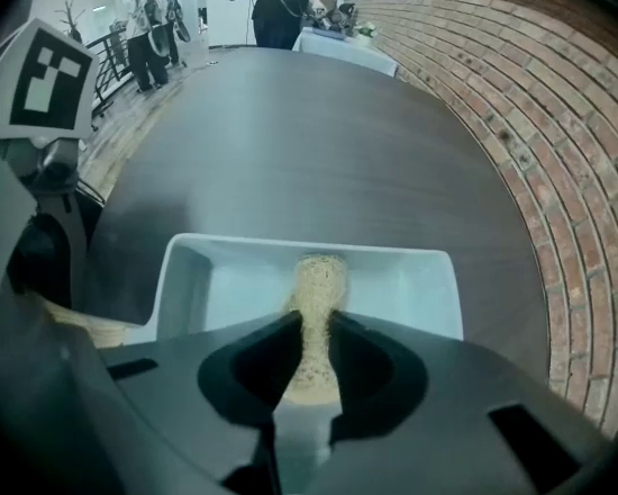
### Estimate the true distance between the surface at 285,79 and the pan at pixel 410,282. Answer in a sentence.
Taking depth into account, the surface at 285,79 and the pan at pixel 410,282 are 0.393 metres apart.

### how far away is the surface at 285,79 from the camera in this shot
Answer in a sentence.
The surface at 285,79 appears at a camera distance of 0.237 metres.

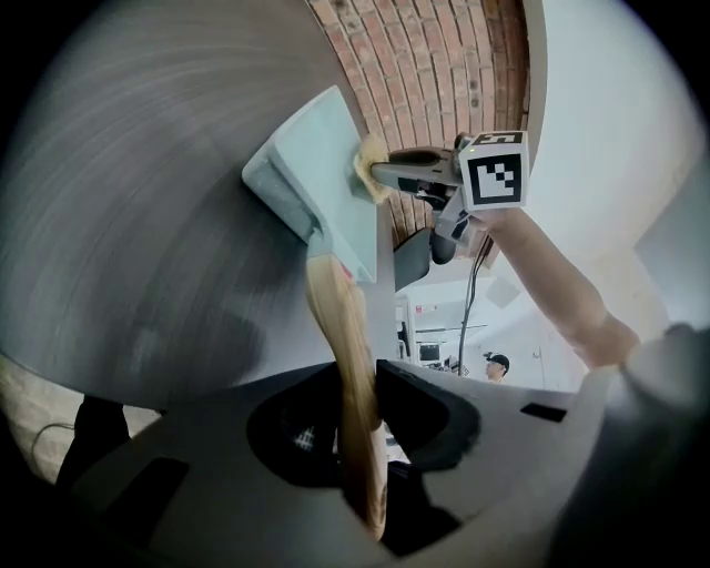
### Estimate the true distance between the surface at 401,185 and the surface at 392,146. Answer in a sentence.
Taking depth into account, the surface at 401,185 and the surface at 392,146 are 0.584 metres apart.

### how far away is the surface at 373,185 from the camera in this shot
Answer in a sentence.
The surface at 373,185 appears at a camera distance of 0.219 metres.

